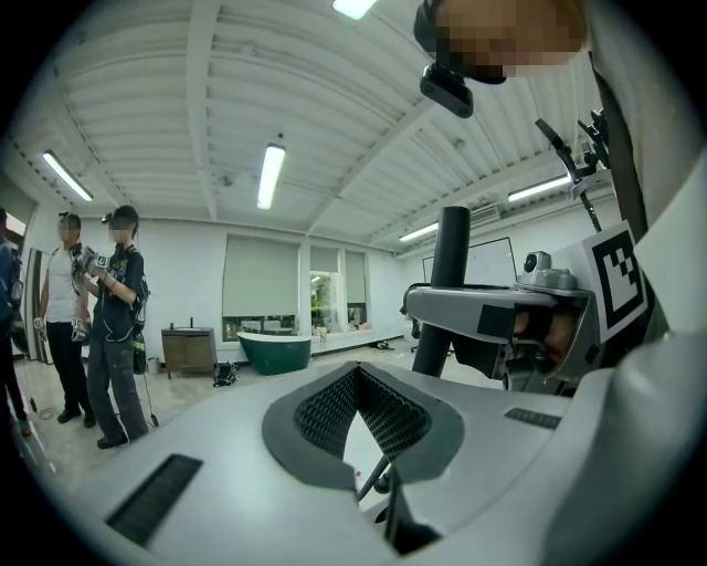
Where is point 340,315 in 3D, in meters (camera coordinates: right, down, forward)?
(-0.375, 0.844, 3.973)

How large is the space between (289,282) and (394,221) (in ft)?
8.717

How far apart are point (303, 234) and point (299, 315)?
1.806 m

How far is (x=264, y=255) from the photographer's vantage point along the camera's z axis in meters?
3.178

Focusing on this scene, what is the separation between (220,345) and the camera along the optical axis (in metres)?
2.370

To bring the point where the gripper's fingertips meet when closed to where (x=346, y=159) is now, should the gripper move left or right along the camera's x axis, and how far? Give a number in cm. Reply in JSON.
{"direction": "left", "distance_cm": 13.4}

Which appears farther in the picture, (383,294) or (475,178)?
(383,294)

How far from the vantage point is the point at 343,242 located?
4.247m

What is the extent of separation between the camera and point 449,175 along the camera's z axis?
2060mm

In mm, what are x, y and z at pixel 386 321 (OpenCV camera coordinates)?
(838, 1139, 4591)

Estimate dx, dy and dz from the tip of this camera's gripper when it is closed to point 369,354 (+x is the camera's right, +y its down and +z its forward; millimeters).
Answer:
(275, 1530, 3302)

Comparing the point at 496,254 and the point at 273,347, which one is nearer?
the point at 496,254

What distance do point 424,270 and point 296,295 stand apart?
2.610m

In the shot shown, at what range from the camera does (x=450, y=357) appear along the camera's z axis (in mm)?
2681

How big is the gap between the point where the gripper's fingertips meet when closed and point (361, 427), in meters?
1.261

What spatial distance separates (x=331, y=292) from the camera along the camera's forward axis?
3.976 meters

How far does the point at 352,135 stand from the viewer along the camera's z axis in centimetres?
146.9

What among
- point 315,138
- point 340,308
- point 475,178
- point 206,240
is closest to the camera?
point 315,138

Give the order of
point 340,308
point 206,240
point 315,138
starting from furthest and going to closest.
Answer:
point 340,308, point 206,240, point 315,138

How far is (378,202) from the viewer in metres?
2.842

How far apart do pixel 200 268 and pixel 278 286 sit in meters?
1.557

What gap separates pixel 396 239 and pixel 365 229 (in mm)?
1100

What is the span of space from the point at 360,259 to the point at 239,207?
3.113 meters

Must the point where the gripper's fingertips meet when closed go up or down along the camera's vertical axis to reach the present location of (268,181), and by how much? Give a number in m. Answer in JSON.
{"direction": "up", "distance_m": 1.192}

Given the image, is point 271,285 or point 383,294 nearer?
point 271,285

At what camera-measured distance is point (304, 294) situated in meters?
3.498

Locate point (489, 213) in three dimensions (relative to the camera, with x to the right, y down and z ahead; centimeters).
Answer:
(261.8, -131.4, 263.7)
